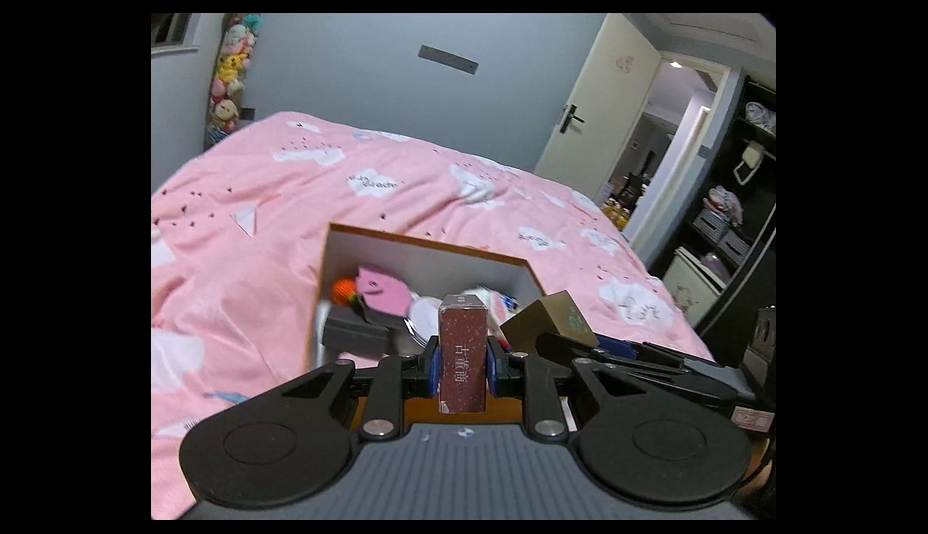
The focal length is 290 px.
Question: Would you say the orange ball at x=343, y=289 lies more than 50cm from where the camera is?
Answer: Nope.

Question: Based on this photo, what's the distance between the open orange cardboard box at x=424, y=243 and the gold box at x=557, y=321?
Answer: About 23.4cm apart.

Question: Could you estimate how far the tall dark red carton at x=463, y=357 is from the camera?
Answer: 13.1cm from the camera.

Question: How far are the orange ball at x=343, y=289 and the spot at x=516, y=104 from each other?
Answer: They're about 211.3cm apart.

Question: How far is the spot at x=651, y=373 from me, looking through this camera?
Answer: The spot at x=651, y=373 sits about 13.2cm away.

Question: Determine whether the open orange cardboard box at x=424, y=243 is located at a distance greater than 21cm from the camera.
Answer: Yep.

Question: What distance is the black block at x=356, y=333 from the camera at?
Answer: About 29.7cm from the camera.

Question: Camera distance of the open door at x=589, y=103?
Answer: It's about 190.6cm away.

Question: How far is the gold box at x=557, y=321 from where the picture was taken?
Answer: 19.6cm from the camera.

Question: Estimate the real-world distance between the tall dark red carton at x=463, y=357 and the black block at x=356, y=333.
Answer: That's roughly 20.4cm.

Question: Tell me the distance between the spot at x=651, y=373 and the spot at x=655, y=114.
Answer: Estimated: 590.5cm.

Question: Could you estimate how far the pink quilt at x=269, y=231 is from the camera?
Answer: 37.0cm.

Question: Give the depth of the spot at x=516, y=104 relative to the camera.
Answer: The camera is 192.8cm from the spot at x=516, y=104.

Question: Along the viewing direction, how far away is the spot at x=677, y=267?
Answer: 184.0cm.

